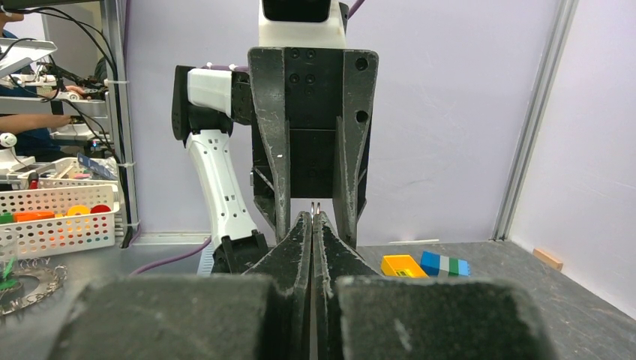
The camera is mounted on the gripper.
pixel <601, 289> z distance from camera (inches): 27.8
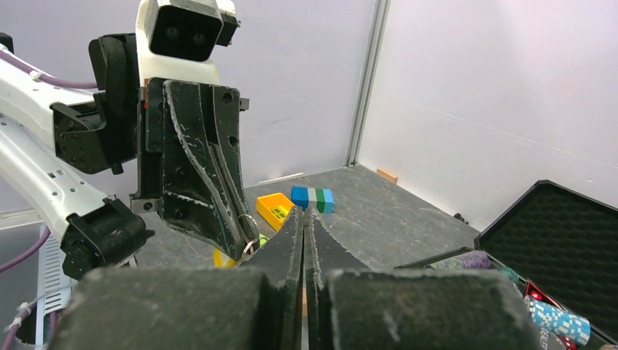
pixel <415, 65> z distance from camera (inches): 33.6
